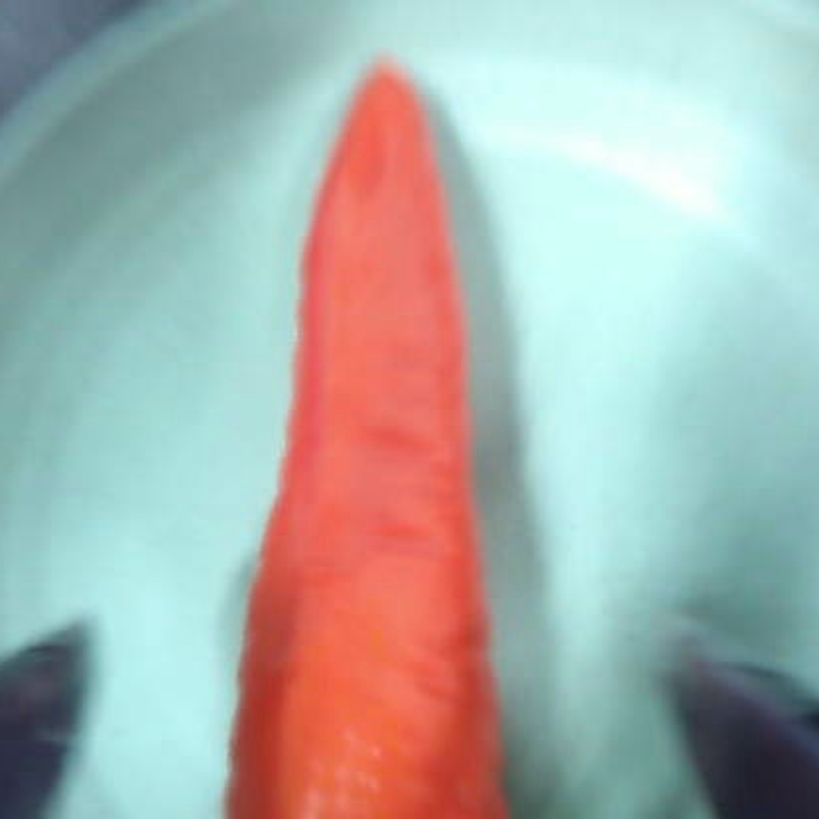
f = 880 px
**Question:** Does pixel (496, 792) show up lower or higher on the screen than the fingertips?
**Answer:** Lower.

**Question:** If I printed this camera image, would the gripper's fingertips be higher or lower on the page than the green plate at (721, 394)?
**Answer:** Lower.

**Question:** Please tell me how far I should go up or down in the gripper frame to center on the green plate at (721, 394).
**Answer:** 0.030 m up.

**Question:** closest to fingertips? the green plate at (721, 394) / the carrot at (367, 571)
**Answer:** The carrot.

